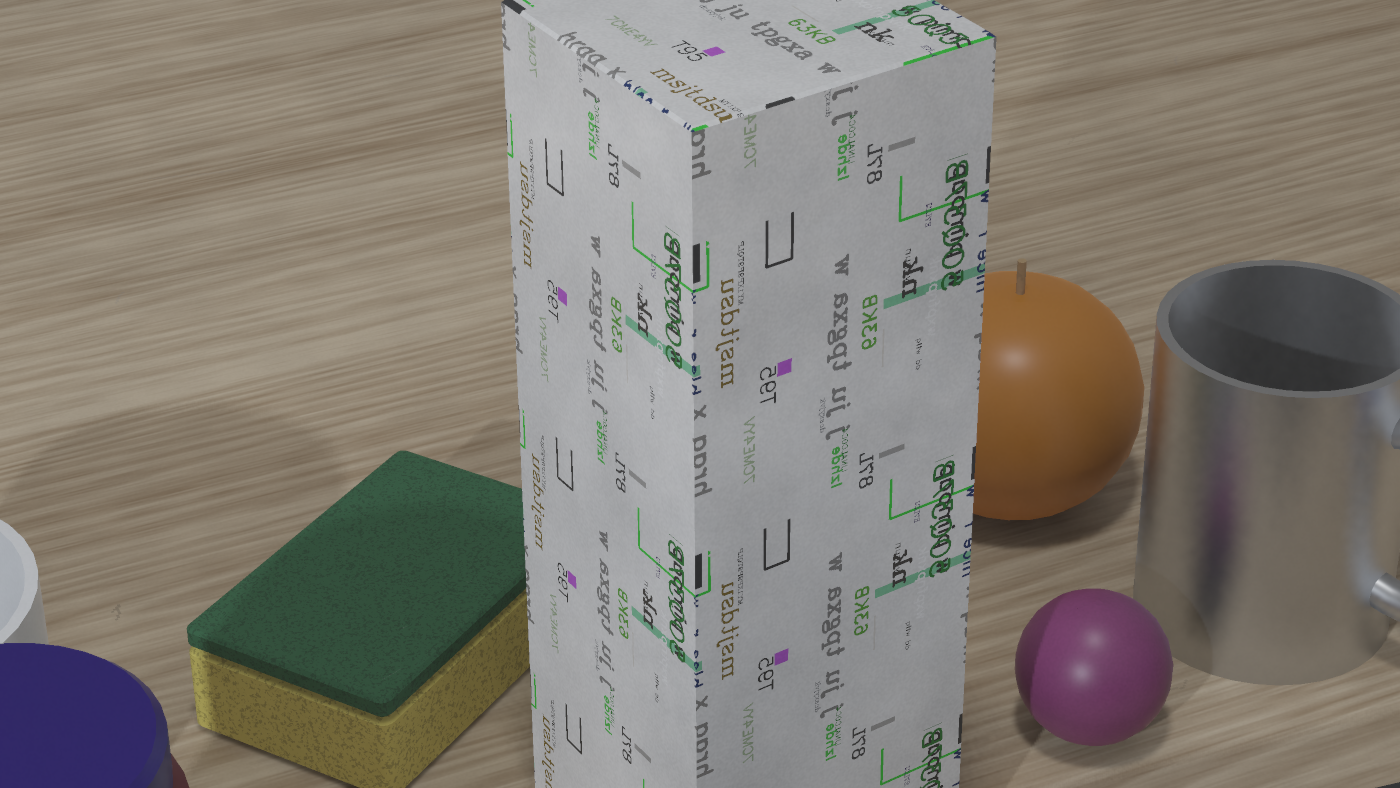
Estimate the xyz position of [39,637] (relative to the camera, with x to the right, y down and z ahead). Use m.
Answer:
(-0.152, 0.056, 0.714)

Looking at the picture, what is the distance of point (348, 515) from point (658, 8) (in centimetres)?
22.7

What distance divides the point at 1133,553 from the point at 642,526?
23.6cm

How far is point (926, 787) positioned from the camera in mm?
733

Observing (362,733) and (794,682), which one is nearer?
(794,682)

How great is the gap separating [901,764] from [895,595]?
5.0 centimetres

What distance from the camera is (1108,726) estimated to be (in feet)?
2.533

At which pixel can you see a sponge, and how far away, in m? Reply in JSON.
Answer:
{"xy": [373, 626], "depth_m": 0.782}

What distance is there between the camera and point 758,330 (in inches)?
24.96

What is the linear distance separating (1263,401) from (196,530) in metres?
0.304

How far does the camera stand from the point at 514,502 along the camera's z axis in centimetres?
82.9

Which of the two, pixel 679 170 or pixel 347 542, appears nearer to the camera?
pixel 679 170

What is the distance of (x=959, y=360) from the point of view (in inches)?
26.48

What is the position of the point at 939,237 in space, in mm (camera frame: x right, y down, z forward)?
(50, -33, 652)

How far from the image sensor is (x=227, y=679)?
0.782 meters

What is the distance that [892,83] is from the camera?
0.624 meters

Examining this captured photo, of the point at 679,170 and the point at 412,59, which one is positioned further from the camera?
the point at 412,59

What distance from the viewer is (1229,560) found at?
796 millimetres
